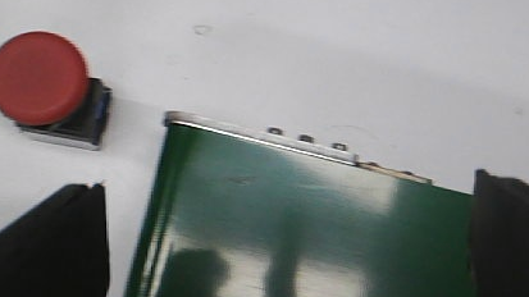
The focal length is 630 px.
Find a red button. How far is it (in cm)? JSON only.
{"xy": [37, 72], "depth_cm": 24.6}
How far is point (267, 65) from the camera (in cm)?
33.8
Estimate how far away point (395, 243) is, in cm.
25.3
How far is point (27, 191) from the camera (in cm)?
30.4
